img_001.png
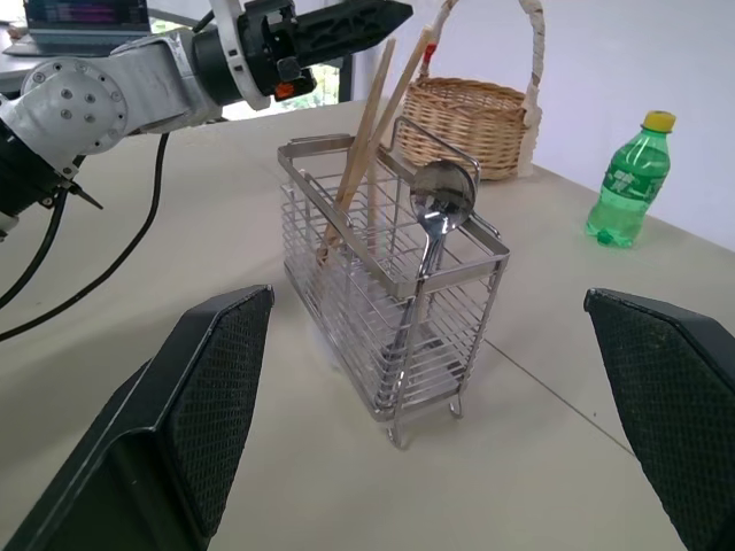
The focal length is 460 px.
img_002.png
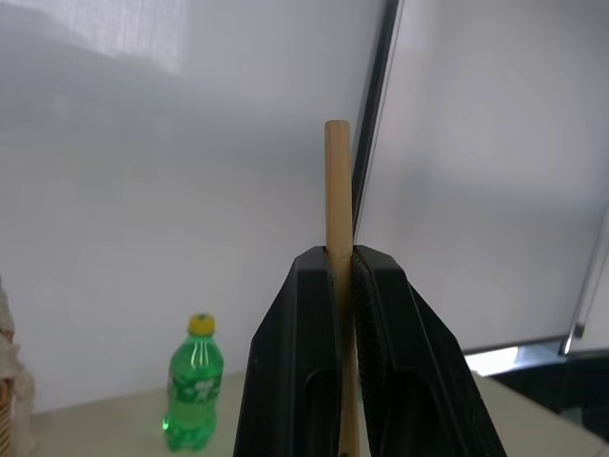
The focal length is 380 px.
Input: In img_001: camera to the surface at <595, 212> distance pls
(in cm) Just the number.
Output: 54.6
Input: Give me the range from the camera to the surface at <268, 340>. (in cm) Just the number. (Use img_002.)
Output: 6.5
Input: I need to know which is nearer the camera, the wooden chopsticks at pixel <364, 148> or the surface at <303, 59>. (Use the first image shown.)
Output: surface at <303, 59>
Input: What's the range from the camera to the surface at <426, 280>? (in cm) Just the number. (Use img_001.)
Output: 23.3
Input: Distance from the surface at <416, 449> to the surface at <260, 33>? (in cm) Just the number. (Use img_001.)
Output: 28.4
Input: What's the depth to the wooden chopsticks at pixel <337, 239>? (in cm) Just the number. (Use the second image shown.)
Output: 9.2
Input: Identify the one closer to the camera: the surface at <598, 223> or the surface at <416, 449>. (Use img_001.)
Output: surface at <416, 449>
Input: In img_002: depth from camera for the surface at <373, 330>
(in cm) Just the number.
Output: 6.8
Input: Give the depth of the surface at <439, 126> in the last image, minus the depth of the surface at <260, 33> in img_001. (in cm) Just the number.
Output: 54.7
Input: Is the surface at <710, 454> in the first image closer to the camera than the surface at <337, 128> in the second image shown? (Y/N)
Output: Y
